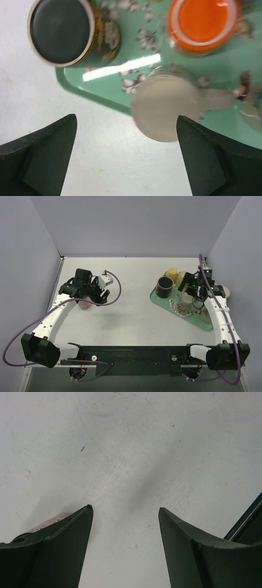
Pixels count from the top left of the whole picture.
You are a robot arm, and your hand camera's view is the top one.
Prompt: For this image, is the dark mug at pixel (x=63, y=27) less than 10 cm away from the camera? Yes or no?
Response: no

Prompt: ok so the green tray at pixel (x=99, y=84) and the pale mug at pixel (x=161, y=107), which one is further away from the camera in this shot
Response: green tray

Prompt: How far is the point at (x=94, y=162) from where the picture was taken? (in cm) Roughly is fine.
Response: 39

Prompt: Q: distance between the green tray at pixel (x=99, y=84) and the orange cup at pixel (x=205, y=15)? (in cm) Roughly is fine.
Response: 22

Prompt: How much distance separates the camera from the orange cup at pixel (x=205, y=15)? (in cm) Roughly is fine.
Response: 22

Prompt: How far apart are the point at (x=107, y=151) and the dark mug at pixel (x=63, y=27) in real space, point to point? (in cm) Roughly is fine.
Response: 25

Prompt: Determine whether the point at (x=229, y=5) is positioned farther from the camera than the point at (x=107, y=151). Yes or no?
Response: no

